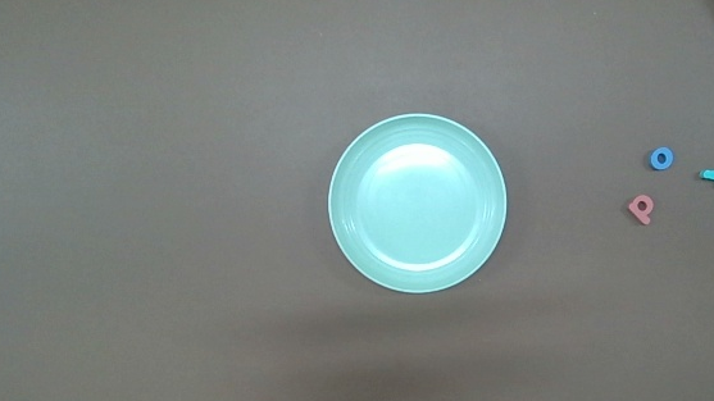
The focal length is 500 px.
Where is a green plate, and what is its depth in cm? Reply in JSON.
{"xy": [417, 199], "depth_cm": 56.8}
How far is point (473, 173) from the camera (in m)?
0.560
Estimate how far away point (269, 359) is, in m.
0.603
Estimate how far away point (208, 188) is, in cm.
57.1
